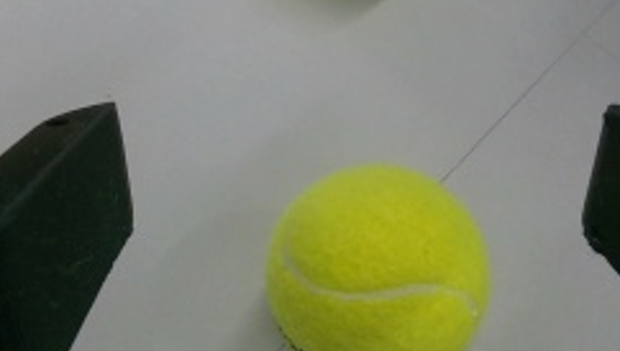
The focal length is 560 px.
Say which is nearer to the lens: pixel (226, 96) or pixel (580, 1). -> Pixel (226, 96)
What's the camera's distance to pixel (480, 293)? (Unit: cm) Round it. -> About 15 cm
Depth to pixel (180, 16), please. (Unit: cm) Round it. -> About 25 cm
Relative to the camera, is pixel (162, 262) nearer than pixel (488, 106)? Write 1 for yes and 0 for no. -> 1
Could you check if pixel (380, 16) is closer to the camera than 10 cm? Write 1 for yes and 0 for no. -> 0
